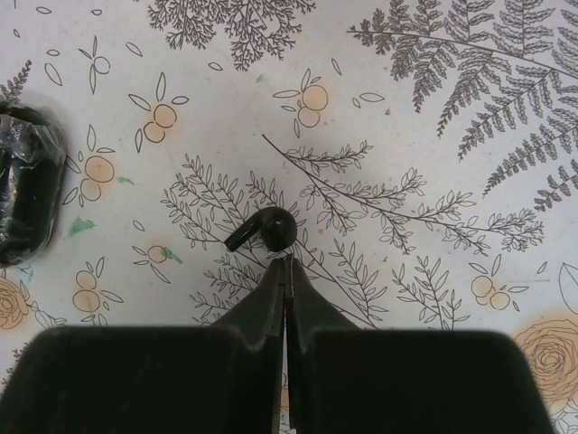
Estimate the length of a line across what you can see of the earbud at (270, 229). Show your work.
Physical size ≈ 2.5 cm
Edges: (237, 229), (296, 229)
Size in the image = 296 - 237 = 59 px
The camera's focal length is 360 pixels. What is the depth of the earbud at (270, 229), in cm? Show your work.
Depth = focal length * physical size / size in the image = 360 * 2.5 / 59 = 15.3 cm
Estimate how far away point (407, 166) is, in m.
0.14
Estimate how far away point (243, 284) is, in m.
0.16
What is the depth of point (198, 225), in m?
0.15
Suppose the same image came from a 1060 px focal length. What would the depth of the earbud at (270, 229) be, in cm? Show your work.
Depth = focal length * physical size / size in the image = 1060 * 2.5 / 59 = 44.9 cm
